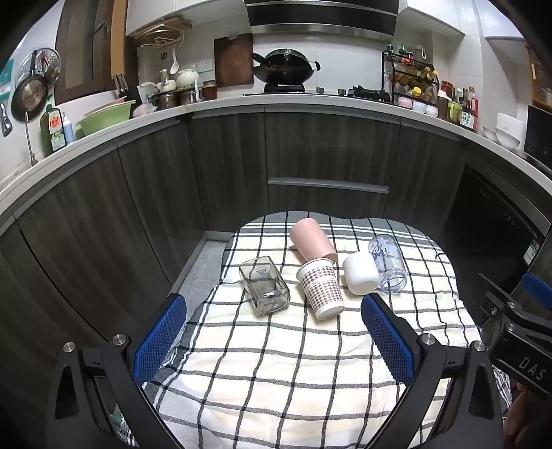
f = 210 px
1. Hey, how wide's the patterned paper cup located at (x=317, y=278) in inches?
2.3
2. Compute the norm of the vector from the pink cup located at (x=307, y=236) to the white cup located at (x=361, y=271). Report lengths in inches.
5.5
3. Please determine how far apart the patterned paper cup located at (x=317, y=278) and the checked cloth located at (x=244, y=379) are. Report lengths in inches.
8.2
